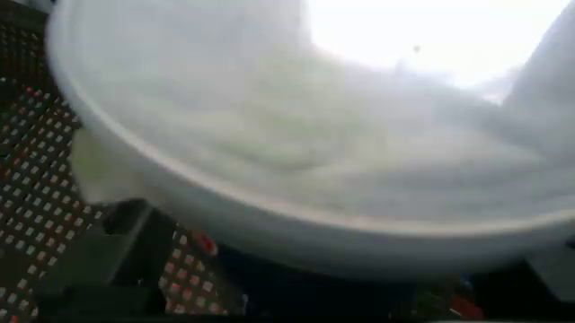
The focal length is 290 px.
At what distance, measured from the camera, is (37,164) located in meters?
0.27
